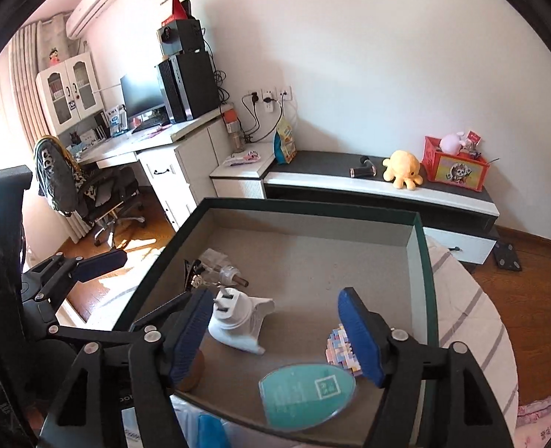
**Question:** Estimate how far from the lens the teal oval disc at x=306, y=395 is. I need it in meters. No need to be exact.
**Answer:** 0.12 m

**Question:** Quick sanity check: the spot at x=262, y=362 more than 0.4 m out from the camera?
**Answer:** Nope

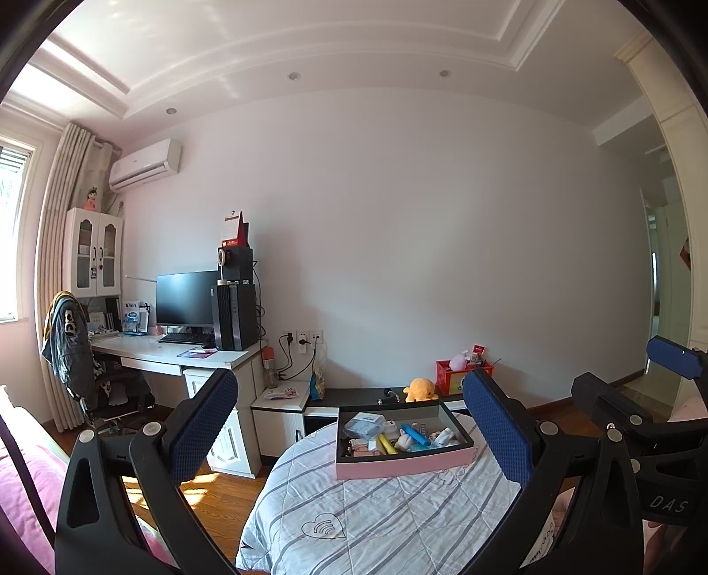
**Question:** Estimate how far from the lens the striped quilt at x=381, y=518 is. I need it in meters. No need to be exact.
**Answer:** 0.33 m

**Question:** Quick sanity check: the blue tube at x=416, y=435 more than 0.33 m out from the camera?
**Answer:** Yep

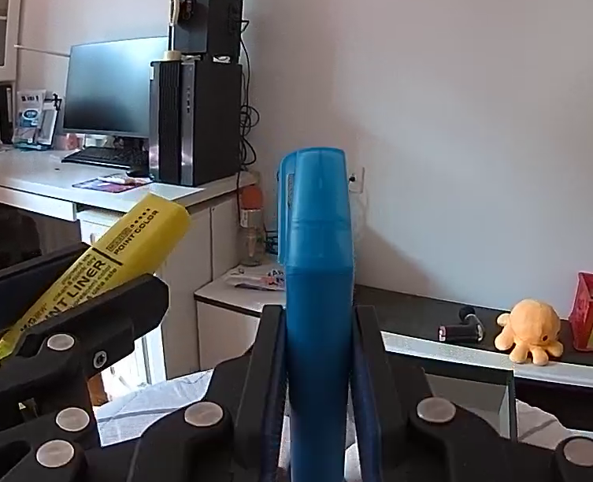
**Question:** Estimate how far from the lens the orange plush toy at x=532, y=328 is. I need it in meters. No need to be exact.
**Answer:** 1.14 m

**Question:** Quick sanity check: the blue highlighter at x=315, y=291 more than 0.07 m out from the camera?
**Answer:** Yep

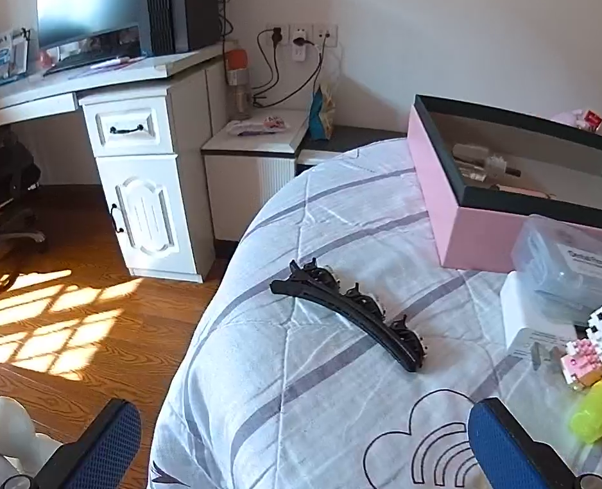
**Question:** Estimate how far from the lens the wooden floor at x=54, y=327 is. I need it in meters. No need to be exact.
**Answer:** 1.14 m

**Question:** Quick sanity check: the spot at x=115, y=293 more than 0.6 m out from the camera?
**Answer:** Yep

